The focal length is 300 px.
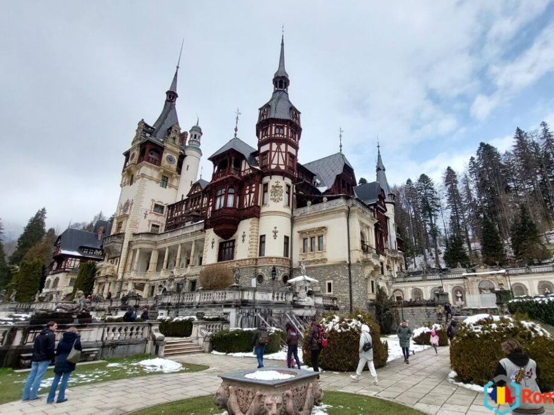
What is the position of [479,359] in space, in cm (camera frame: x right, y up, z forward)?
(539, -405, 734)

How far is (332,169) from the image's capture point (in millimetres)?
34768

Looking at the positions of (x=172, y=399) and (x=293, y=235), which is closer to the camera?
(x=172, y=399)

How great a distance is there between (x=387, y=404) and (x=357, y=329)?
393cm

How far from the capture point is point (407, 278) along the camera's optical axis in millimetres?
32570

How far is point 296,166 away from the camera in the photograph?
108ft

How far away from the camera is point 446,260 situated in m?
41.9

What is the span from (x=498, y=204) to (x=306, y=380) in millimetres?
55473

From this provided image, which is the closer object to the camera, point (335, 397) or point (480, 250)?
point (335, 397)

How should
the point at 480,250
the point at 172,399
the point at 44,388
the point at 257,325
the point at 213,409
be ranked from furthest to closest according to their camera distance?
1. the point at 480,250
2. the point at 257,325
3. the point at 44,388
4. the point at 172,399
5. the point at 213,409

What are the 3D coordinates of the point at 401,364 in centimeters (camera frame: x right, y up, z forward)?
(479, -601, 1094)

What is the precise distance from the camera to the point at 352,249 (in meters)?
26.1

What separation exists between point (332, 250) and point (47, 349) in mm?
22143

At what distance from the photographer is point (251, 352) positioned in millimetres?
14372

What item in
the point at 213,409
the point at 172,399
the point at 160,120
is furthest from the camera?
the point at 160,120

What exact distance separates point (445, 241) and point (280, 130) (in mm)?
36744

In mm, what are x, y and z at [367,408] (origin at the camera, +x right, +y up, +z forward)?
(1843, -4034, 5808)

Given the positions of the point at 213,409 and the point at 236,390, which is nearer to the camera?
the point at 236,390

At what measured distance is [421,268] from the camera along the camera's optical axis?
48.9 meters

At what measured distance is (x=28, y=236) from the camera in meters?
73.7

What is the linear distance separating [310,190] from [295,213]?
4.39 metres

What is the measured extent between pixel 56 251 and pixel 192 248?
34193mm

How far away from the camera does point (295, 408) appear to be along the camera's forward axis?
4595 millimetres
